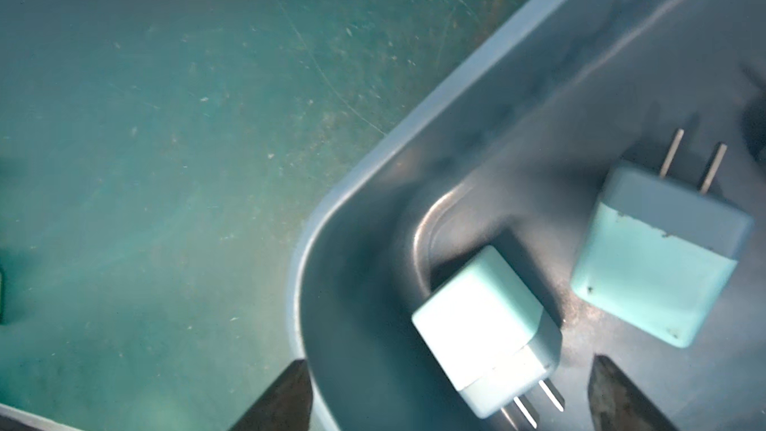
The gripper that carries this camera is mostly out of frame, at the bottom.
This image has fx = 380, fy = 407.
1. Check whether the end effector's approach axis comes within 5 cm of the light teal plug @ <493, 337>. Answer yes or no.
yes
2. How far is the light teal plug @ <493, 337> in front of your fingers, counting only the direction they point?
approximately 4.2 cm
